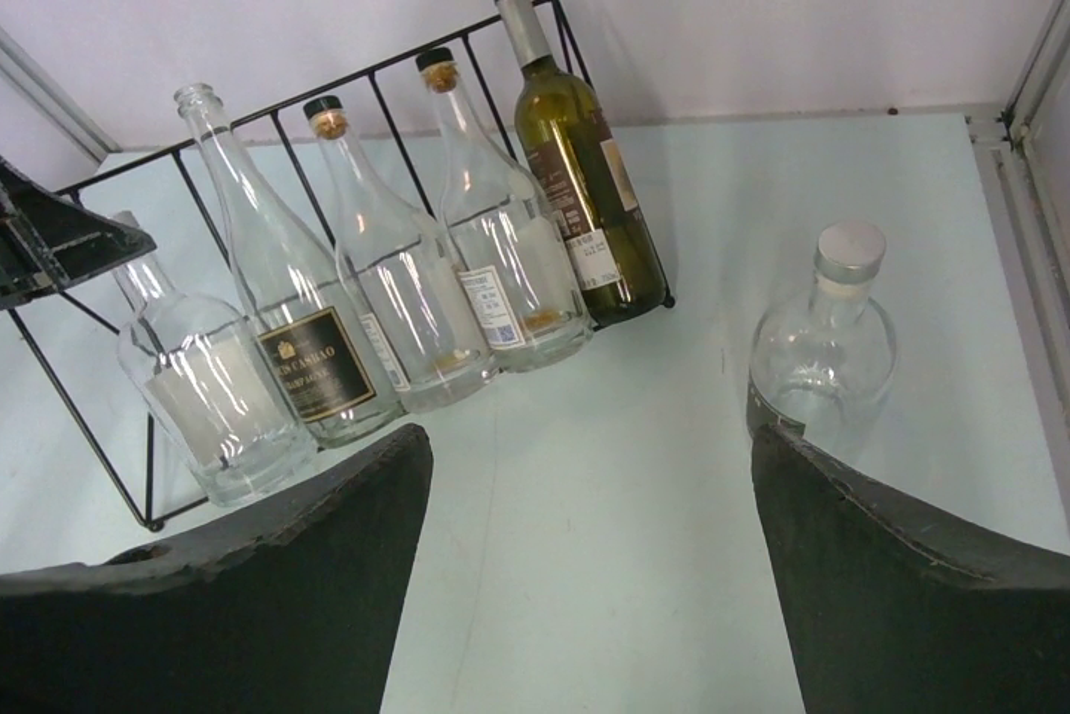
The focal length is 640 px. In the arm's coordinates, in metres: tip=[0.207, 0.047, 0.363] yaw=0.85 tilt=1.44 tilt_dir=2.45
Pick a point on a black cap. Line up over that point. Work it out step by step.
Black cap: at (439, 55)
Where the gripper would land: (680, 645)
Error right in the image ≈ -0.139 m
Error up in the image ≈ 0.381 m
Image right, in the arm's axes = (cos(yaw), sin(yaw)) = (cos(0.85), sin(0.85)) = (0.660, 0.751)
Image up, in the arm's axes = (-sin(yaw), cos(yaw)) = (-0.751, 0.660)
Move = error right · image right + error up · image up = -0.139 · (0.660, 0.751) + 0.381 · (-0.751, 0.660) = (-0.378, 0.147) m
Target = tip + move = (0.207, 0.047) + (-0.378, 0.147) = (-0.171, 0.194) m
Distance to move = √((-0.378)² + 0.147²) = 0.406 m
Lined up already (within 0.02 m)? 0.406 ≥ 0.02, so no
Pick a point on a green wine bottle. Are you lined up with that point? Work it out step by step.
Green wine bottle: at (561, 125)
Where the gripper would land: (680, 645)
Error right in the image ≈ -0.060 m
Error up in the image ≈ 0.365 m
Image right, in the arm's axes = (cos(yaw), sin(yaw)) = (cos(0.85), sin(0.85)) = (0.660, 0.751)
Image up, in the arm's axes = (-sin(yaw), cos(yaw)) = (-0.751, 0.660)
Move = error right · image right + error up · image up = -0.060 · (0.660, 0.751) + 0.365 · (-0.751, 0.660) = (-0.314, 0.196) m
Target = tip + move = (0.207, 0.047) + (-0.314, 0.196) = (-0.107, 0.243) m
Distance to move = √((-0.314)² + 0.196²) = 0.370 m
Lined up (within 0.02 m)? 0.370 ≥ 0.02, so no
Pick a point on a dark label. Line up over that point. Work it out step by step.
Dark label: at (308, 348)
Where the gripper would land: (680, 645)
Error right in the image ≈ -0.269 m
Error up in the image ≈ 0.205 m
Image right, in the arm's axes = (cos(yaw), sin(yaw)) = (cos(0.85), sin(0.85)) = (0.660, 0.751)
Image up, in the arm's axes = (-sin(yaw), cos(yaw)) = (-0.751, 0.660)
Move = error right · image right + error up · image up = -0.269 · (0.660, 0.751) + 0.205 · (-0.751, 0.660) = (-0.331, -0.067) m
Target = tip + move = (0.207, 0.047) + (-0.331, -0.067) = (-0.124, -0.020) m
Distance to move = √((-0.331)² + (-0.067)²) = 0.338 m
Lined up already (within 0.02 m)? 0.338 ≥ 0.02, so no
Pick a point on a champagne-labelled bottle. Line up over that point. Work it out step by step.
Champagne-labelled bottle: at (299, 305)
Where the gripper would land: (680, 645)
Error right in the image ≈ -0.273 m
Error up in the image ≈ 0.234 m
Image right, in the arm's axes = (cos(yaw), sin(yaw)) = (cos(0.85), sin(0.85)) = (0.660, 0.751)
Image up, in the arm's axes = (-sin(yaw), cos(yaw)) = (-0.751, 0.660)
Move = error right · image right + error up · image up = -0.273 · (0.660, 0.751) + 0.234 · (-0.751, 0.660) = (-0.356, -0.051) m
Target = tip + move = (0.207, 0.047) + (-0.356, -0.051) = (-0.149, -0.004) m
Distance to move = √((-0.356)² + (-0.051)²) = 0.360 m
Lined up already (within 0.02 m)? 0.360 ≥ 0.02, so no
